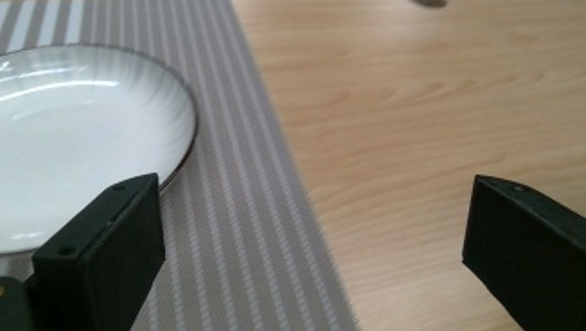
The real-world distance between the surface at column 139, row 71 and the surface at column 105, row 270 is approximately 10.0 in.
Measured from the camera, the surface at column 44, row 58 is 11.2 in away.
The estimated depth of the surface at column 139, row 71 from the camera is 11.3 in.
